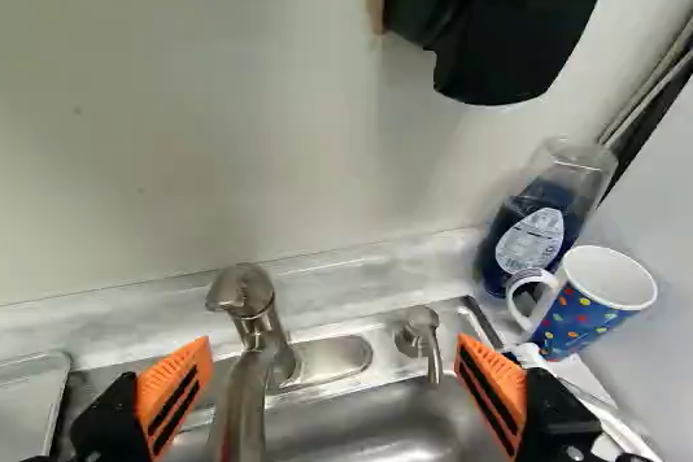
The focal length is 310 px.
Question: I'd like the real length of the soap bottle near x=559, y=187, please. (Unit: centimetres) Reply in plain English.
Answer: The longest visible dimension of the soap bottle near x=559, y=187 is 20.6 cm.

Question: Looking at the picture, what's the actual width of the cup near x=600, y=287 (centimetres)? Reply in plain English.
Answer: The physical width of the cup near x=600, y=287 comes out to 9.2 cm.

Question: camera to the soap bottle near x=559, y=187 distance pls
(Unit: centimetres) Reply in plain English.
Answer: The camera is separated from the soap bottle near x=559, y=187 by 31.2 cm.

